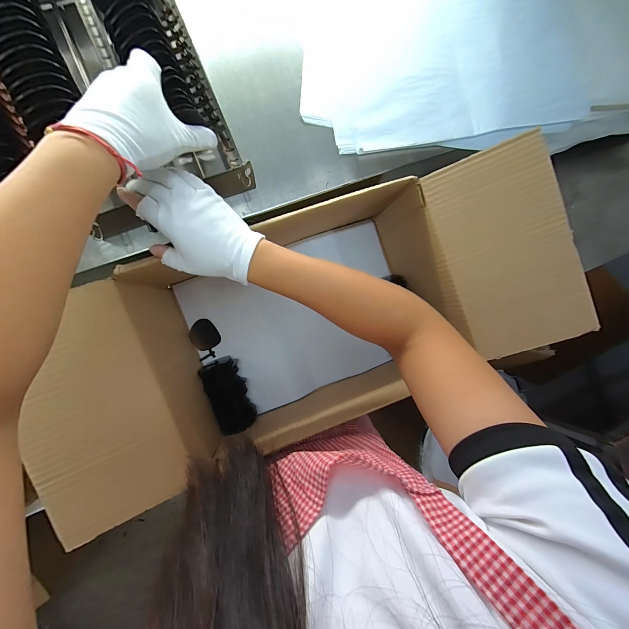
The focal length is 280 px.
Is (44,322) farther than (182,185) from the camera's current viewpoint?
No

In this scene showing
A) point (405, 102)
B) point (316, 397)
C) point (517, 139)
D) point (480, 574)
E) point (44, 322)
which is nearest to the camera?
point (480, 574)

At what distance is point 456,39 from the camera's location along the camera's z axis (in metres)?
0.42

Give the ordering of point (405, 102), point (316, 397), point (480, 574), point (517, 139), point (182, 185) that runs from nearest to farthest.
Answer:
1. point (480, 574)
2. point (182, 185)
3. point (517, 139)
4. point (405, 102)
5. point (316, 397)

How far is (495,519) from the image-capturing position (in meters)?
0.18

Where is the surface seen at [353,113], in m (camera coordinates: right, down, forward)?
(0.056, -0.292, 0.400)

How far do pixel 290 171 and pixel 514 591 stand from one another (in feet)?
1.47

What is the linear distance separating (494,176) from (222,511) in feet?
1.53

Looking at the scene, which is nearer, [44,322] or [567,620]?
[567,620]

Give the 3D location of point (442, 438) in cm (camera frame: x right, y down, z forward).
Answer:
(11.3, 10.9, 24.4)

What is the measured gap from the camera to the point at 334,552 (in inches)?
7.42

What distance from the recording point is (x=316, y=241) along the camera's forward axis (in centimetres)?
50.3

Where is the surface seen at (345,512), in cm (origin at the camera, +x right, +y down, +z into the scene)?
(2.4, 15.1, 21.1)

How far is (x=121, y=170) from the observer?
220 mm

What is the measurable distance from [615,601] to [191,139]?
1.434 ft

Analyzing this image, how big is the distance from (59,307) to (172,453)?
0.22m

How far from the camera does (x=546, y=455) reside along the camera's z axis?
0.19 metres

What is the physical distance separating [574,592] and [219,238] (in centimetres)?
35.6

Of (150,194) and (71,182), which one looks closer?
(71,182)

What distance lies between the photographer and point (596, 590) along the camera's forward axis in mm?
139

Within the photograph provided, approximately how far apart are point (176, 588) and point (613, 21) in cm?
91.2

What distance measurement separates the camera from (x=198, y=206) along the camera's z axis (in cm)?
28.6

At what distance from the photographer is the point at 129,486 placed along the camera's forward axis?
32.1cm
